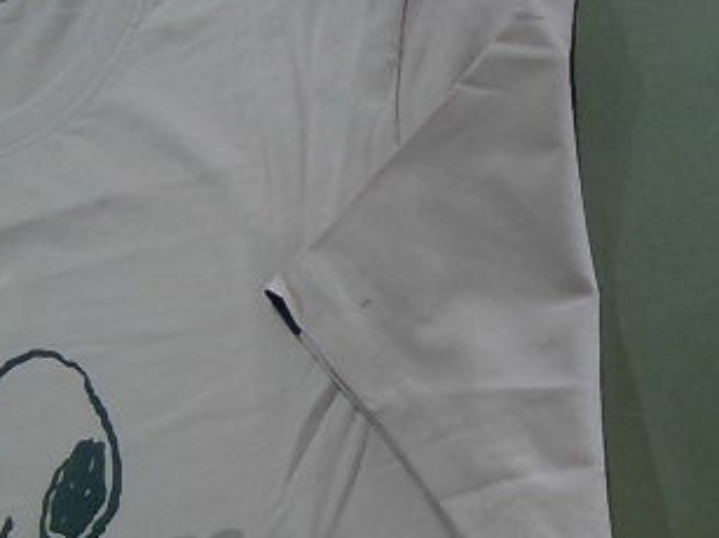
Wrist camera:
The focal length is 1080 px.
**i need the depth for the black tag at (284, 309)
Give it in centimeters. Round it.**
38 centimeters

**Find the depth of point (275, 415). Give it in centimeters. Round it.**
38 centimeters

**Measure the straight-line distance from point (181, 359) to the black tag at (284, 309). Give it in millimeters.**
45 millimeters

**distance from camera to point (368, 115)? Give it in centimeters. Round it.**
39 centimeters

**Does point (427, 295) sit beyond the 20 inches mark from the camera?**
Nope

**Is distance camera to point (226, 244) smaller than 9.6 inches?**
Nope

